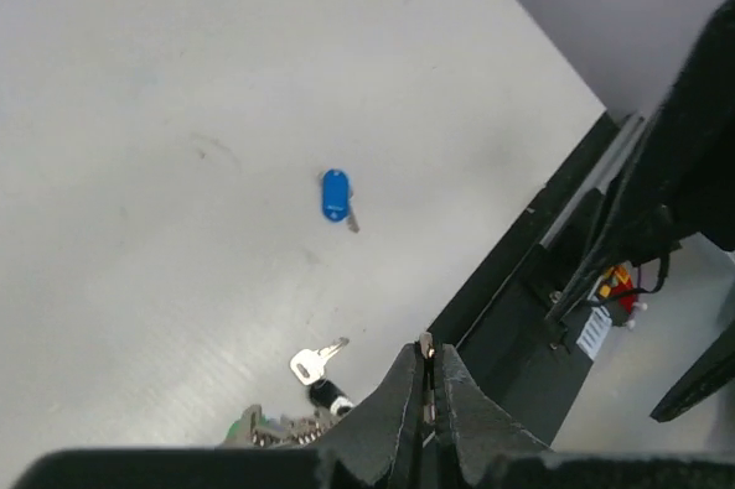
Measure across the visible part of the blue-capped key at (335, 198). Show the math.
Physical size ≈ 4.6 cm
Endpoints: (335, 170), (335, 222)
Size in pixels = 222 − 170 = 52 px
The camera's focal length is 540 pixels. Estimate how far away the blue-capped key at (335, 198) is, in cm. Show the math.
Distance from the camera = focal length × physical size ÷ size in pixels = 540 × 4.6 ÷ 52 = 47.8 cm
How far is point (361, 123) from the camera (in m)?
0.512
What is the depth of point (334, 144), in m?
0.489
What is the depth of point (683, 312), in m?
0.690
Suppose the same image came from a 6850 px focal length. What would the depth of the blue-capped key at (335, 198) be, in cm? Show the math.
Distance from the camera = focal length × physical size ÷ size in pixels = 6850 × 4.6 ÷ 52 = 606.0 cm
